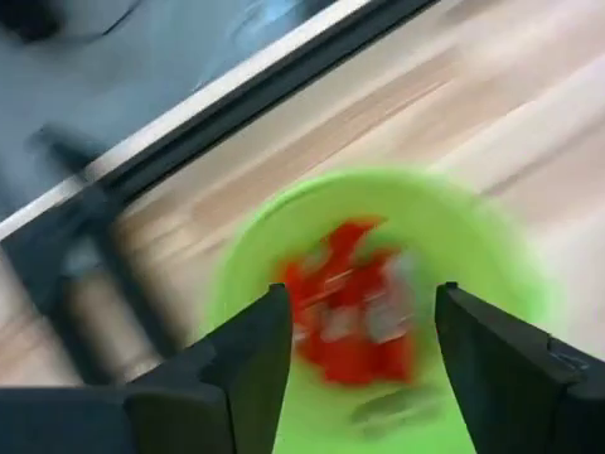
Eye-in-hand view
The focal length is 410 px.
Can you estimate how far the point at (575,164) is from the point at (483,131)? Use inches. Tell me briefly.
Just about 2.7 inches.

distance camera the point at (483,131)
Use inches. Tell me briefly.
Its depth is about 11.1 inches.

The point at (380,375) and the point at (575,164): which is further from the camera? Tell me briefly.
It's the point at (575,164).

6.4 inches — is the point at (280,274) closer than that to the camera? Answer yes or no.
no

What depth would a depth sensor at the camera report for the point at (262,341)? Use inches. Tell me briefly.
3.0 inches.

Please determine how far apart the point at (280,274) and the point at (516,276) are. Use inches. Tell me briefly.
It's about 4.4 inches.

